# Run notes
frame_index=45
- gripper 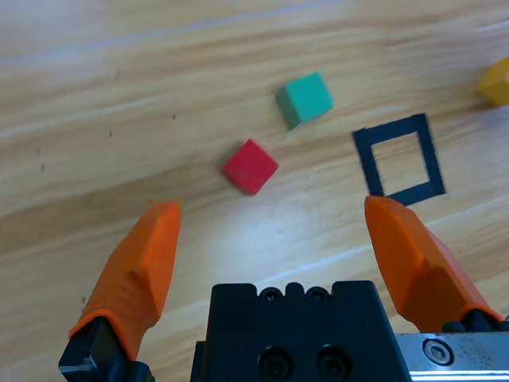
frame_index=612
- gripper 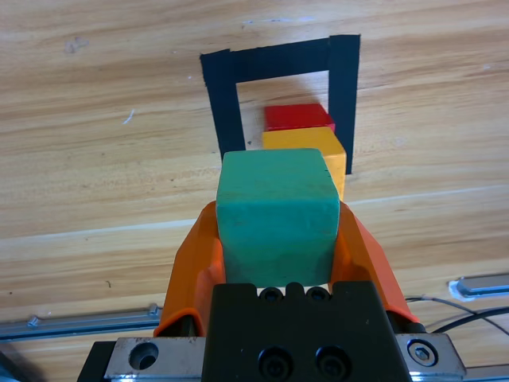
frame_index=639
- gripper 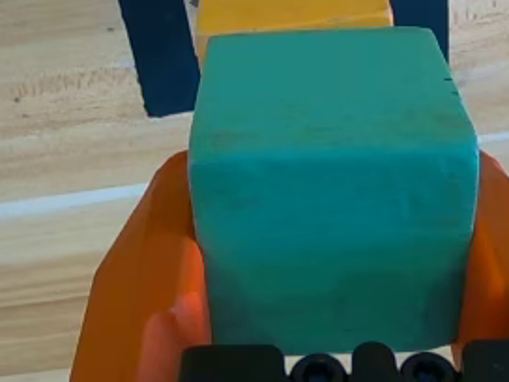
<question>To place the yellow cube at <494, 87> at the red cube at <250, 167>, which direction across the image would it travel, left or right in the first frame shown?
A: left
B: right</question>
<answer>A</answer>
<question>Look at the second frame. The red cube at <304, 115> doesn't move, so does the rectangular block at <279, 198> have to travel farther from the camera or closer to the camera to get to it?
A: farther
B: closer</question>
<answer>A</answer>
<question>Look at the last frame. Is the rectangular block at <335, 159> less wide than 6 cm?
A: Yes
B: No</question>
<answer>A</answer>
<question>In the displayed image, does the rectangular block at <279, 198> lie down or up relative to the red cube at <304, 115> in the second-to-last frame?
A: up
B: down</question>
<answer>B</answer>
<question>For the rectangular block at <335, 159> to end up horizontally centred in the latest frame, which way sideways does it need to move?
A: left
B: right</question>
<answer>A</answer>
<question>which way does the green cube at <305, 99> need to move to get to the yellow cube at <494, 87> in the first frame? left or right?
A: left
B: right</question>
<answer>B</answer>
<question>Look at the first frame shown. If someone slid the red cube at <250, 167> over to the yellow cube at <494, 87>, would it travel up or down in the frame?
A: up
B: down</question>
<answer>A</answer>
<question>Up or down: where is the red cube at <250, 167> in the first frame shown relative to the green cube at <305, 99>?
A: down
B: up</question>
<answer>A</answer>
